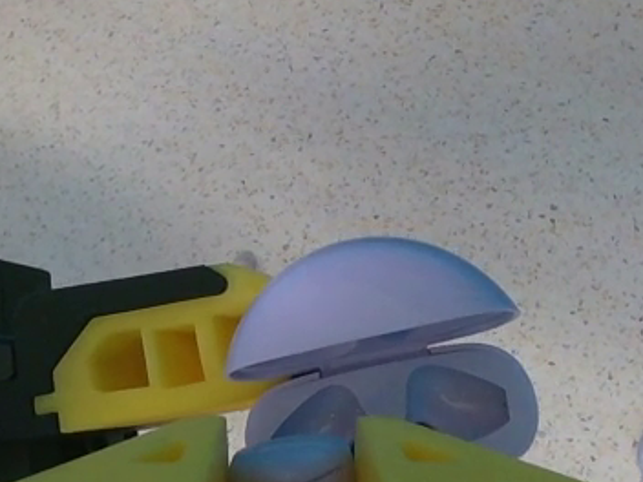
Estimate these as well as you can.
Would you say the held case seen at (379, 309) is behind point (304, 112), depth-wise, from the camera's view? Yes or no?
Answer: no
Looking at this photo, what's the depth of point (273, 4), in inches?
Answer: approx. 21.9 in
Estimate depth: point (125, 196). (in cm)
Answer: approx. 52.3 cm
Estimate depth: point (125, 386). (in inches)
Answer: approx. 5.2 in
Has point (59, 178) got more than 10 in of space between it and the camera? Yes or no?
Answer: yes
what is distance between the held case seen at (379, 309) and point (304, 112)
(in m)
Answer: approx. 0.420 m
